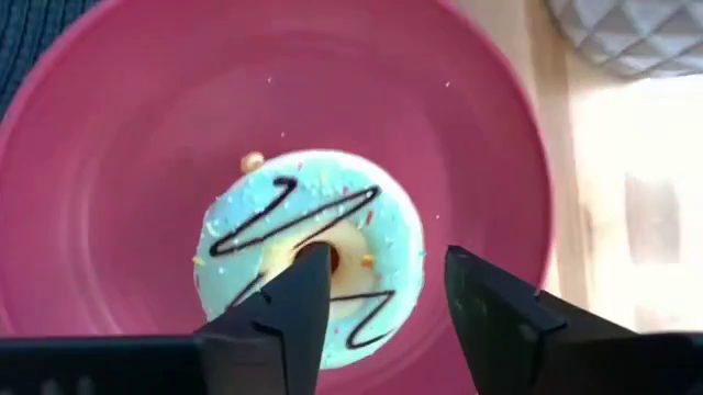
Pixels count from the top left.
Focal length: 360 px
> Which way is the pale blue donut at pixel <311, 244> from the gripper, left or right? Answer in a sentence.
To bring the tool in line with the pale blue donut at pixel <311, 244>, nudge it left.
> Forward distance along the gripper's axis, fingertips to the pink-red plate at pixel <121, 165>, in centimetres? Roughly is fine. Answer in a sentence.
Along the gripper's pointing direction, the pink-red plate at pixel <121, 165> lies ahead of the fingertips by 3 cm.
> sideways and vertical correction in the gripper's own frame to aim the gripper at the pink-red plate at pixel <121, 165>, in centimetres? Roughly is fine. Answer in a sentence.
In the end effector's frame, pointing the fingers straight at the pink-red plate at pixel <121, 165> calls for a shift of 9 cm left and 2 cm up.
